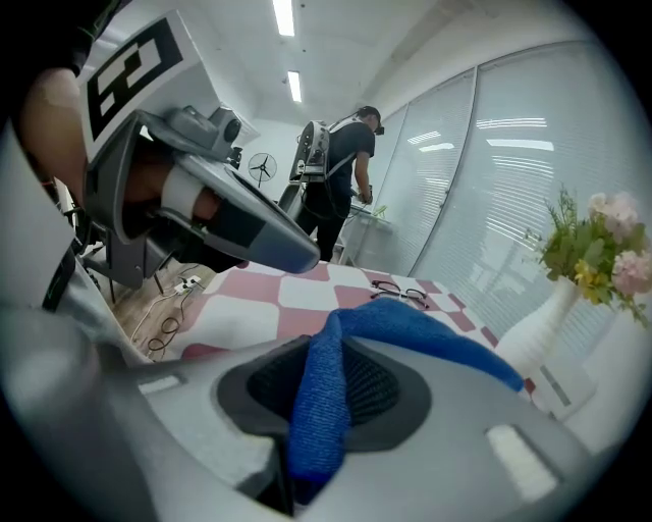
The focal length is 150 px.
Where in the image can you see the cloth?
[324, 408]

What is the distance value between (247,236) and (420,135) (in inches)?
74.50

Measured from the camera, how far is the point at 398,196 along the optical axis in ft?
4.658

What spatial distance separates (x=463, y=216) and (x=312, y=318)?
105.7 centimetres

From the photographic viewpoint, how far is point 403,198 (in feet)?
4.359

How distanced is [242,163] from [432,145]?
4.093 metres

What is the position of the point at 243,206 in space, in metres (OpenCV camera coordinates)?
(-0.040, -0.026, 0.066)

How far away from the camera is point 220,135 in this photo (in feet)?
0.233

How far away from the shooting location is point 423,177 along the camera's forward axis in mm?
1087

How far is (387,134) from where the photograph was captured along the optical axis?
1785 mm

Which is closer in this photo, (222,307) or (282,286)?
(222,307)

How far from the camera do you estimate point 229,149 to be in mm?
92

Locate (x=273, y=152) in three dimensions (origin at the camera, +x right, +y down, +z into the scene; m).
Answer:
(-1.362, -2.757, 3.302)

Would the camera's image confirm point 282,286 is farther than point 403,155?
No

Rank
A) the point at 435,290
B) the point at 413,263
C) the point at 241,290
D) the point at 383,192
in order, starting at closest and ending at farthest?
the point at 241,290, the point at 435,290, the point at 413,263, the point at 383,192

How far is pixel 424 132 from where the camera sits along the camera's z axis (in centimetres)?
106.8

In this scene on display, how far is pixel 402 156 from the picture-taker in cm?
140.4

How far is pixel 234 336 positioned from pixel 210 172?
0.145 metres
